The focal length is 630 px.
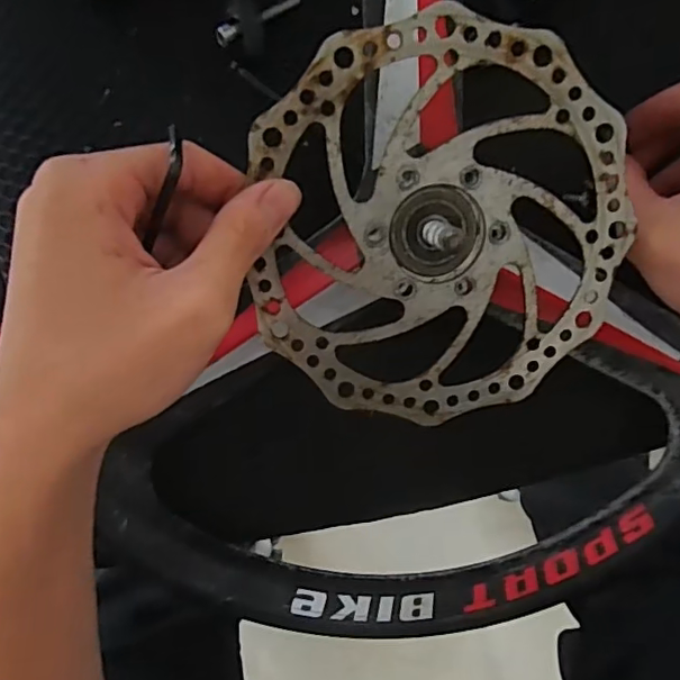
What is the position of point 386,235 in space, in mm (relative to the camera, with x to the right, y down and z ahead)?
(18, -40, 245)

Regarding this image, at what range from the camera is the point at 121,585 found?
32.8 cm

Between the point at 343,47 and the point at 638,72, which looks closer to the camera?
the point at 343,47

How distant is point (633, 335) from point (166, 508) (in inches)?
9.41

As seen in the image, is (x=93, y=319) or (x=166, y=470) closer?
(x=93, y=319)

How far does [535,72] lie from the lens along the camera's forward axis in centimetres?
23.4

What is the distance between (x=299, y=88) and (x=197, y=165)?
4.6 cm

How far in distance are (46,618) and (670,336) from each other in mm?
290

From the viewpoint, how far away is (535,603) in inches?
12.73

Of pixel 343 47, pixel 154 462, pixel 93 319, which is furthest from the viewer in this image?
pixel 154 462

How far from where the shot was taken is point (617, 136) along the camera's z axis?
243mm

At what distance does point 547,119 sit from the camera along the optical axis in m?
0.239

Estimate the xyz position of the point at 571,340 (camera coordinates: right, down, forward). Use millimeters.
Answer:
(96, 0, 262)

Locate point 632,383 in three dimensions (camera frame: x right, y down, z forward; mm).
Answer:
(142, 22, 308)

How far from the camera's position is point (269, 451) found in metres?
0.308

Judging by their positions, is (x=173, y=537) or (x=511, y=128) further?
(x=173, y=537)

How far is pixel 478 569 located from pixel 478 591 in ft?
0.037

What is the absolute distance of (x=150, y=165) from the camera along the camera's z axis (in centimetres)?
21.2

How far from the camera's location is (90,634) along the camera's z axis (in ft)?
0.735

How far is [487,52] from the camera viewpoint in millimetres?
229

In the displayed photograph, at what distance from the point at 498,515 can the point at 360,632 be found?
0.481 metres

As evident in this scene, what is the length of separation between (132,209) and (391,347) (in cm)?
11.2

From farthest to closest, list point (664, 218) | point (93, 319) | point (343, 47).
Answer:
1. point (664, 218)
2. point (343, 47)
3. point (93, 319)
